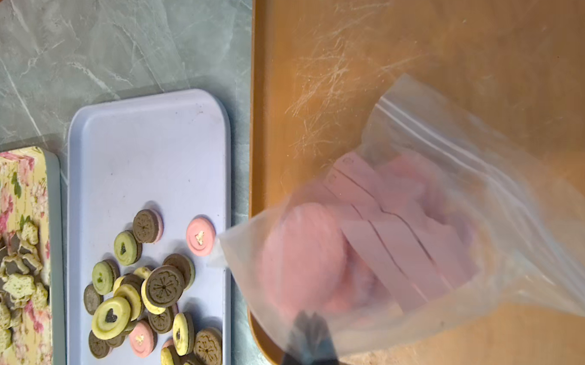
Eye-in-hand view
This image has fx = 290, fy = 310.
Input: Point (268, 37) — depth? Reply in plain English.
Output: Approximately 0.222 metres.
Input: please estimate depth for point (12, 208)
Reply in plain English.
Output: It's roughly 0.423 metres from the lens.
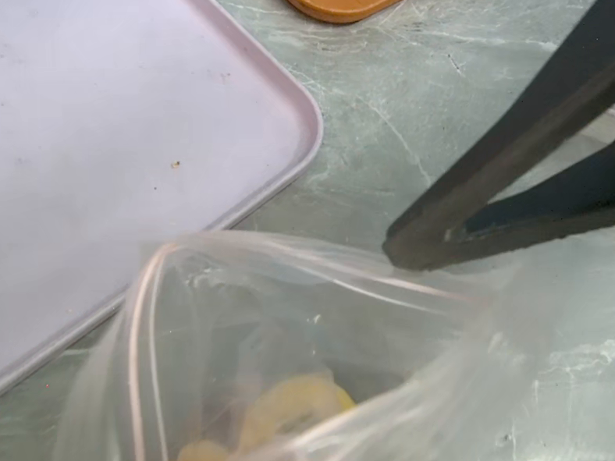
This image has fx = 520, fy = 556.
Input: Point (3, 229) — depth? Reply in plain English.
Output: Approximately 0.230 metres.
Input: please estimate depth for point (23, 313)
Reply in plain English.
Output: It's roughly 0.216 metres from the lens.
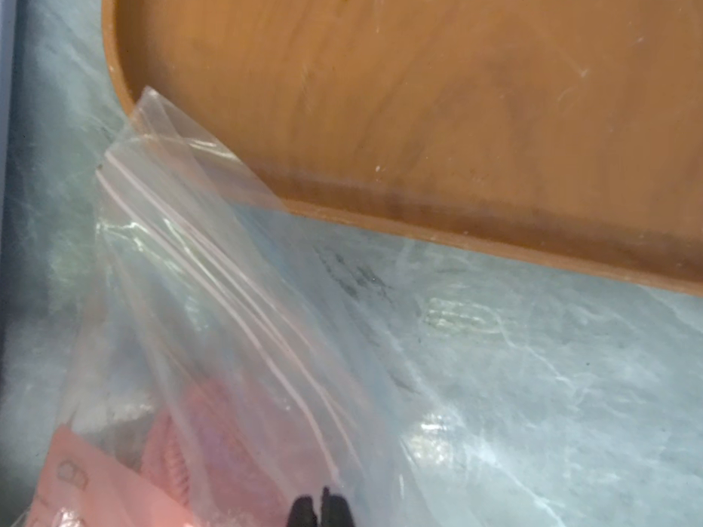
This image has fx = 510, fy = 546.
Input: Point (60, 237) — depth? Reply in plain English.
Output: Approximately 0.132 metres.
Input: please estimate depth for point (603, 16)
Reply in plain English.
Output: It's roughly 0.122 metres from the lens.
